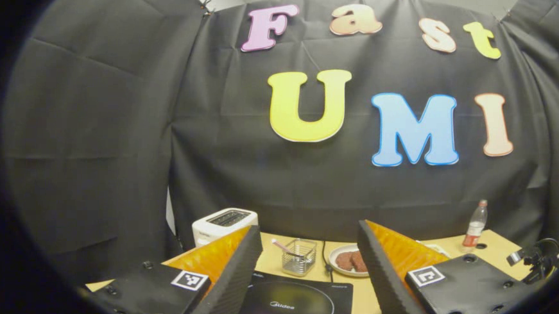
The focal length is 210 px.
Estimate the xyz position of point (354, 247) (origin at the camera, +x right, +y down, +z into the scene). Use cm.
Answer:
(26.0, 38.2, 64.9)

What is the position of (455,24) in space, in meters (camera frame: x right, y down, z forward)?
(0.905, -0.767, 0.537)

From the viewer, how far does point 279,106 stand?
0.84m

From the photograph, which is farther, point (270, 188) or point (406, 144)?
point (270, 188)

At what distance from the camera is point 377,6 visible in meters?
0.69

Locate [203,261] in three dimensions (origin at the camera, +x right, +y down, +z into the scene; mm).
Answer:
(-45, 69, 99)

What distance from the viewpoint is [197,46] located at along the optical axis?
991mm

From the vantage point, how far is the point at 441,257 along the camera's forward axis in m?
0.07

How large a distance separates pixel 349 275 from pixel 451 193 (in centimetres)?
54.1

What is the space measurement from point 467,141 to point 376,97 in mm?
459

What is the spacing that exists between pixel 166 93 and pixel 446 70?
1348 mm

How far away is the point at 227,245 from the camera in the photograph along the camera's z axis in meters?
0.12

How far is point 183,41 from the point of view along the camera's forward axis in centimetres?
93.6

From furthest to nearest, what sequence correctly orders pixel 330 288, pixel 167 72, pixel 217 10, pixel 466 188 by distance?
pixel 217 10, pixel 167 72, pixel 466 188, pixel 330 288

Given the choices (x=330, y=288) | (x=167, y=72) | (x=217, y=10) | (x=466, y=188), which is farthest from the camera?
(x=217, y=10)

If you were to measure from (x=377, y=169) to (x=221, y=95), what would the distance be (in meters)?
0.80

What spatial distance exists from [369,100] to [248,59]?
62.3 cm

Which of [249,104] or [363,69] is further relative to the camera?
[249,104]

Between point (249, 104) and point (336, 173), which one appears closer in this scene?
point (336, 173)

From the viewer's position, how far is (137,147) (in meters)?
0.75

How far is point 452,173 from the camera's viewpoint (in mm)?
600

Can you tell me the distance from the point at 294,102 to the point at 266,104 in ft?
0.42

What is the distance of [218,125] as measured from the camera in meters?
0.93
